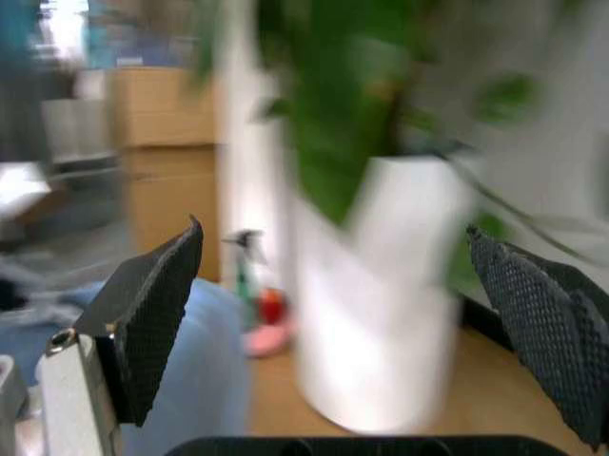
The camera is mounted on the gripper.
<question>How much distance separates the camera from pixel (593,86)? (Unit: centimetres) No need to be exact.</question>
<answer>Close to 61 cm.</answer>
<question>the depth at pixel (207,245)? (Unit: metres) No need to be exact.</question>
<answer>Roughly 1.13 m from the viewpoint.</answer>
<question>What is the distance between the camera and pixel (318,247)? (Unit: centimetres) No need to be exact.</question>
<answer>Somewhere near 57 cm.</answer>
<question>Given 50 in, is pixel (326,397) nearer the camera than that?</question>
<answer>yes</answer>
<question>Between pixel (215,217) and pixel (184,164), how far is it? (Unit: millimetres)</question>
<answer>Just about 176 mm.</answer>
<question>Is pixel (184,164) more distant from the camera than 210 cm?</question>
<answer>no</answer>
